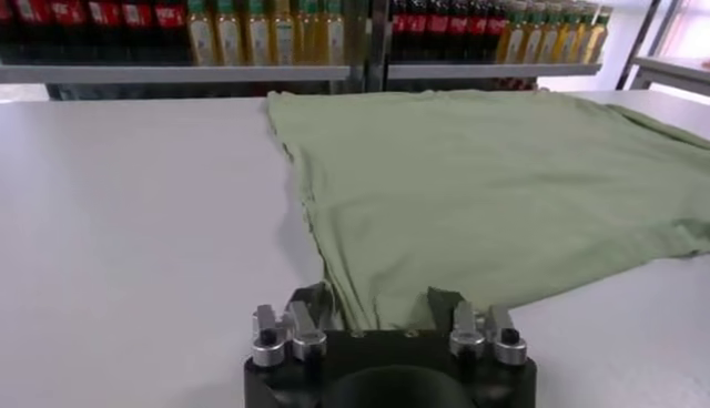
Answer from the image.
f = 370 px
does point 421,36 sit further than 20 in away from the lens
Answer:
yes
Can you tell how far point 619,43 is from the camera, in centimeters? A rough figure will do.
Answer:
201
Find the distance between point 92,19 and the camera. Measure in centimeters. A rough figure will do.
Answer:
87
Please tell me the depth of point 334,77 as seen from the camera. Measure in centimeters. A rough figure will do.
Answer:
107
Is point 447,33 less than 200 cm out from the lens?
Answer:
yes
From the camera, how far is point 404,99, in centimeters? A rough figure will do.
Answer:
57
